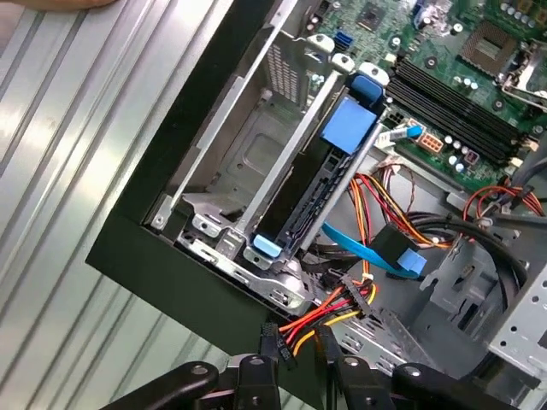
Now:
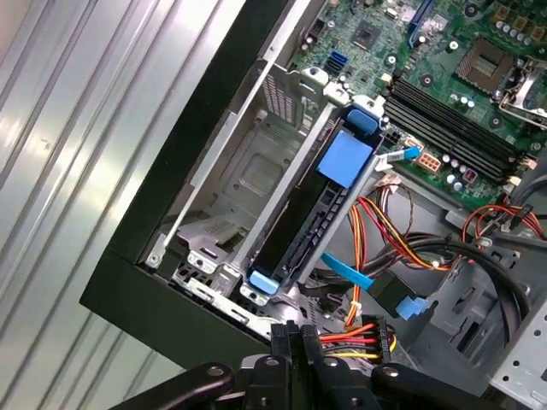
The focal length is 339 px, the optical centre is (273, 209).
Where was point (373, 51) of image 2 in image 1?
[377, 33]
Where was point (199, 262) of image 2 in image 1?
[204, 226]
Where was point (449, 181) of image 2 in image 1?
[451, 162]
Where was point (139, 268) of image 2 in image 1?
[145, 229]
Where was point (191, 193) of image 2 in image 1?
[196, 156]
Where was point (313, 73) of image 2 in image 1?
[319, 39]
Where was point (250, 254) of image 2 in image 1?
[254, 219]
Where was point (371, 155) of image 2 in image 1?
[375, 123]
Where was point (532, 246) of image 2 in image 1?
[532, 223]
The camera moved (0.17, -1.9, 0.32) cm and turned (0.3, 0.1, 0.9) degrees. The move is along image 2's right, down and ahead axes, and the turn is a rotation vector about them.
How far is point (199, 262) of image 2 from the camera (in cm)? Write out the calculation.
In image 1: (204, 226)
Lens distortion: small
Without the rotation = (204, 226) rotated by (-0.3, -0.1, -0.9) degrees = (204, 229)
Shift in y = 229 - 262 = -33 px
Pixels from centre = 229 - 209 = 20 px
Depth = (focal length × move down - pixels from centre × move ahead) / shift = (339 × (-1.9) - 20 × 0.32) / (-33) = (-644.1 - 6.4) / (-33) = -650.5 / (-33) = 19.7 cm
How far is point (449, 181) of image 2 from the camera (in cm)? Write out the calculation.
In image 1: (451, 162)
Lens distortion: small
Without the rotation = (451, 162) rotated by (-0.3, -0.1, -0.9) degrees = (449, 161)
Shift in y = 161 - 181 = -20 px
Pixels from centre = 161 - 209 = -48 px
Depth = (focal length × move down - pixels from centre × move ahead) / shift = (339 × (-1.9) - (-48) × 0.32) / (-20) = (-644.1 - (-15.36)) / (-20) = -628.74 / (-20) = 31.4 cm
